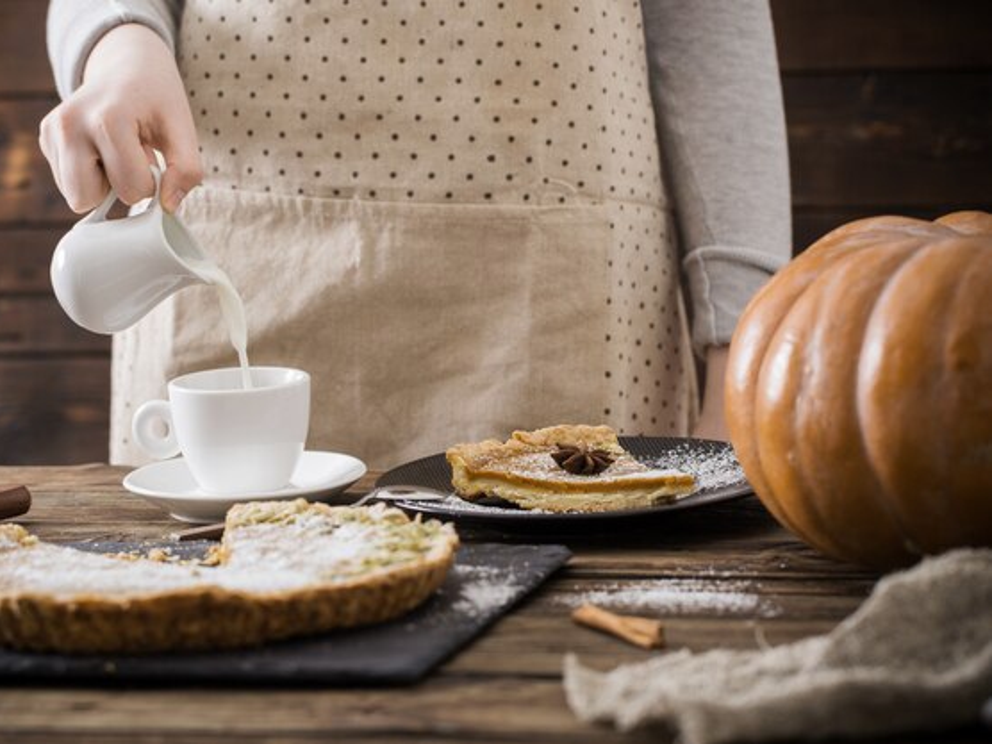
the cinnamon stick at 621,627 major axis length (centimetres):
4
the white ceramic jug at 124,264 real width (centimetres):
7
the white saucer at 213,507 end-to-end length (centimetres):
15
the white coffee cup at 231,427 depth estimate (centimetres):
118
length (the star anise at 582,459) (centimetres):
4
